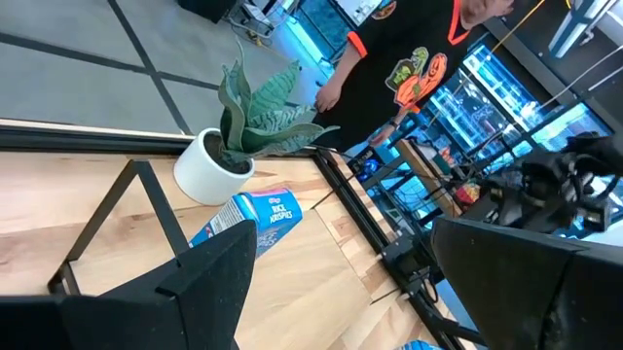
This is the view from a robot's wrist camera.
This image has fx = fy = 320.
State the position of the potted plant relative to the fingertips of the gripper as x, y, z values in cm, with the camera axes being x right, y down, z forward. (-7.6, -7.5, 27.3)
